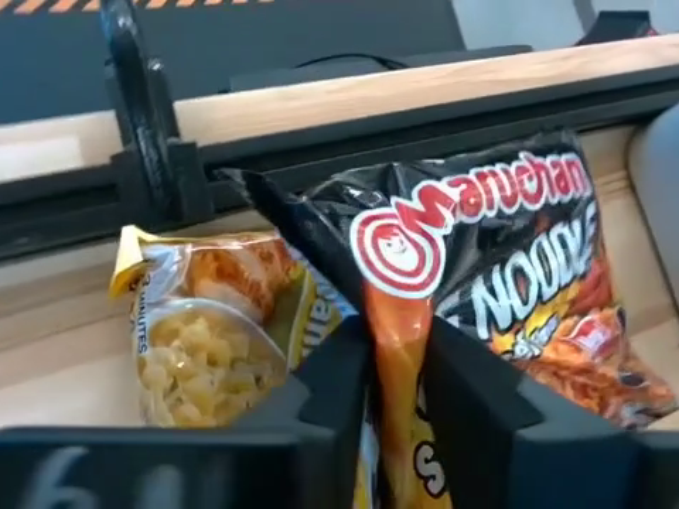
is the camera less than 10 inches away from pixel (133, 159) Yes.
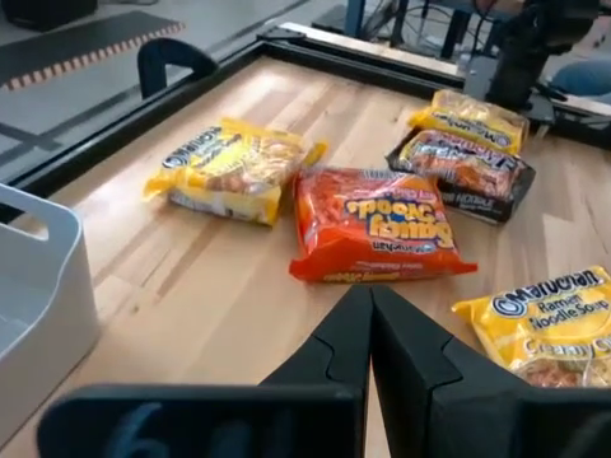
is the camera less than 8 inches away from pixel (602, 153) No.
